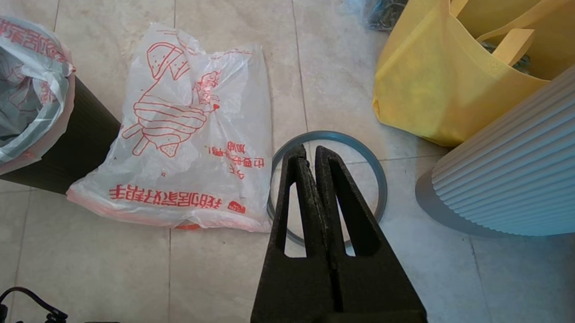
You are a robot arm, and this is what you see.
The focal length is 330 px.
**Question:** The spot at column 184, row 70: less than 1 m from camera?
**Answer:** Yep.

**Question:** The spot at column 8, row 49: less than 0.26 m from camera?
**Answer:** Nope.

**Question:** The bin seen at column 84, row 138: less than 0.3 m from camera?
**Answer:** Nope.

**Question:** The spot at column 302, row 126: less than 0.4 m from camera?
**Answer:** Nope.

